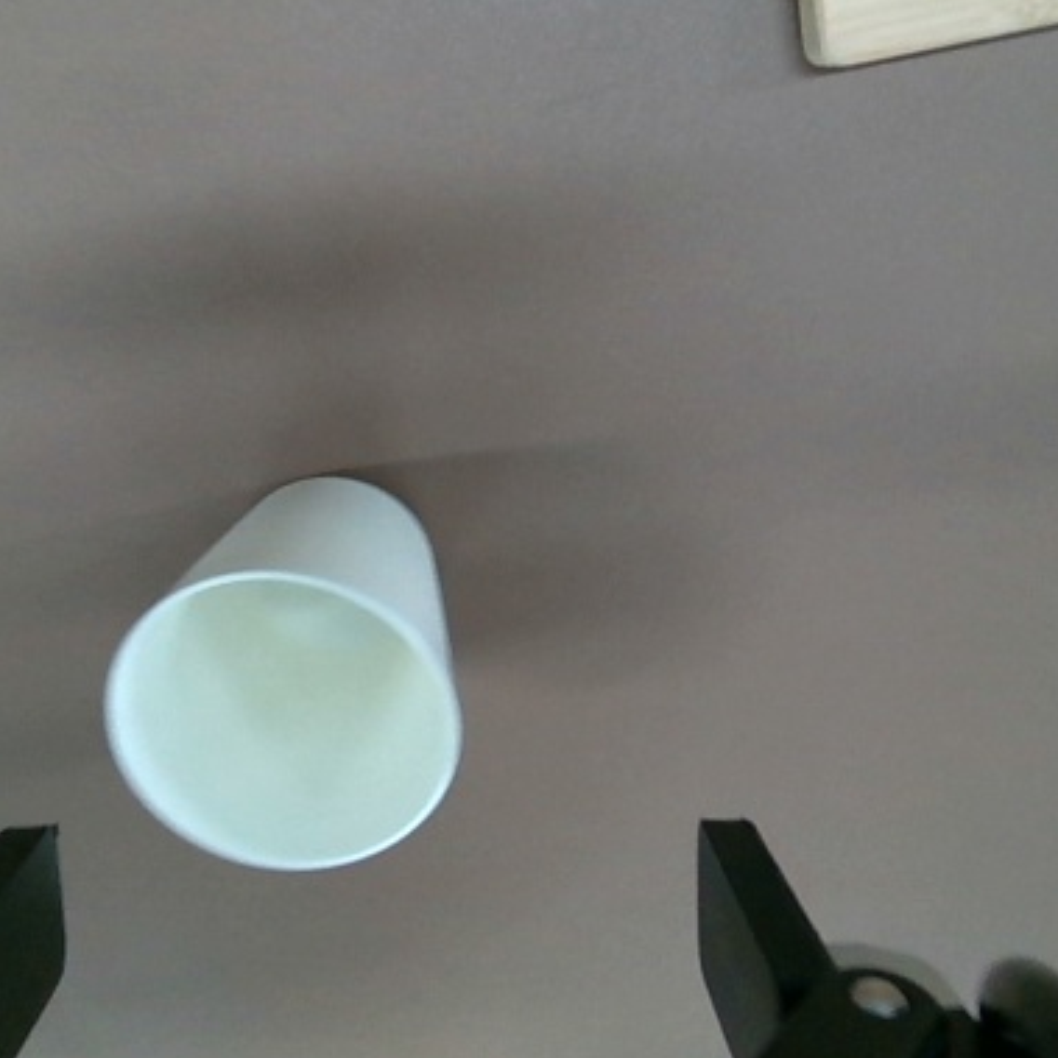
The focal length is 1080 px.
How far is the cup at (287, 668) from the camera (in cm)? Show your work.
Actual size ≈ 7.6 cm
Opposite edges: (191, 572), (429, 810)
Size in the image = √((429 − 191)² + (810 − 572)²) = 337 px
Distance = focal length × actual size / size in the image = 1080 × 7.6 / 337 = 24.4 cm
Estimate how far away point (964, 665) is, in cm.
31.3
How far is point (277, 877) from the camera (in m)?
0.35
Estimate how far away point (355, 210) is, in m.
0.28
